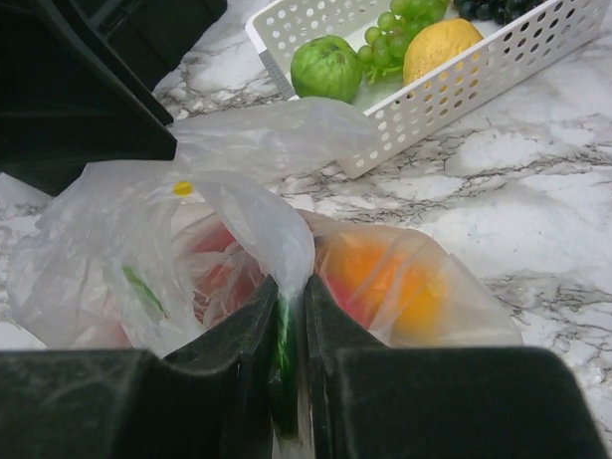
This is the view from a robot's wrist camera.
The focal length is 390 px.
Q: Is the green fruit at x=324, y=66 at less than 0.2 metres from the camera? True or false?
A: false
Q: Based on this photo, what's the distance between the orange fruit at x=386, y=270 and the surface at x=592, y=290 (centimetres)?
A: 14.9 centimetres
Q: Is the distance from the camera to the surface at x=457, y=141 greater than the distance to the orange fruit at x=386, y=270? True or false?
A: true
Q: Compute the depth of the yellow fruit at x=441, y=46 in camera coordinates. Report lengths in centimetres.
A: 33.1 centimetres
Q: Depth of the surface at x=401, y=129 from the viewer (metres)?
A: 0.351 metres
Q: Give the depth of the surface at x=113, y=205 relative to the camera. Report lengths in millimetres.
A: 212 millimetres
